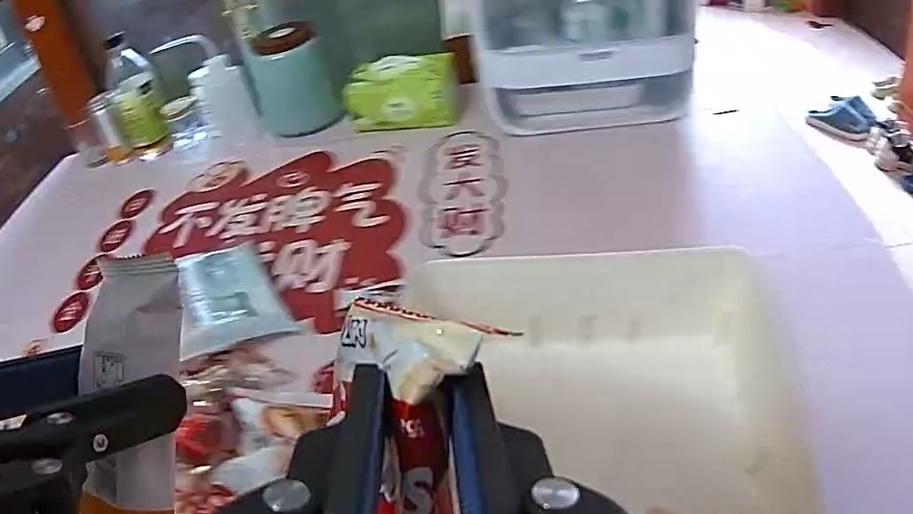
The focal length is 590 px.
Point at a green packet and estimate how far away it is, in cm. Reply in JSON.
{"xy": [395, 92], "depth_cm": 69.5}
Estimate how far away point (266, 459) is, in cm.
33.4
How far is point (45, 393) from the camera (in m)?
0.148
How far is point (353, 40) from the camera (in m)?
0.813
